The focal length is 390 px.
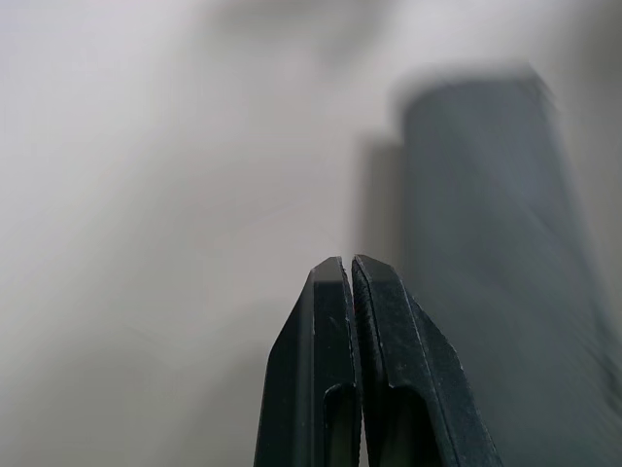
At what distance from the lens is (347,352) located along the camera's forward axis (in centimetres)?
6.3

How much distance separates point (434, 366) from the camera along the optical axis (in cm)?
6.2

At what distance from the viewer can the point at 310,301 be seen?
2.91 inches

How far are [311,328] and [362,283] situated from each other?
16 millimetres

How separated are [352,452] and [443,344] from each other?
0.024 metres

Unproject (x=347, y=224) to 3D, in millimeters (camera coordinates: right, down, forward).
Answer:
(15, -5, 159)

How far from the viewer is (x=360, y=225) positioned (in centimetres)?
15.8

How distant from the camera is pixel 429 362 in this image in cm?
6.2

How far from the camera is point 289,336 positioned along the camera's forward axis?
0.069m

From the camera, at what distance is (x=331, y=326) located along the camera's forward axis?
2.67 inches

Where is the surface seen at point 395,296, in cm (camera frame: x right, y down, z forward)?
(1.6, 1.2, 7.3)

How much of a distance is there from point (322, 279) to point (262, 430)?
0.103ft

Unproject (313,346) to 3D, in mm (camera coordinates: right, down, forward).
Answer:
(0, 19, 64)

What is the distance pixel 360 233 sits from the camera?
156mm

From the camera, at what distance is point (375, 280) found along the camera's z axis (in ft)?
0.253
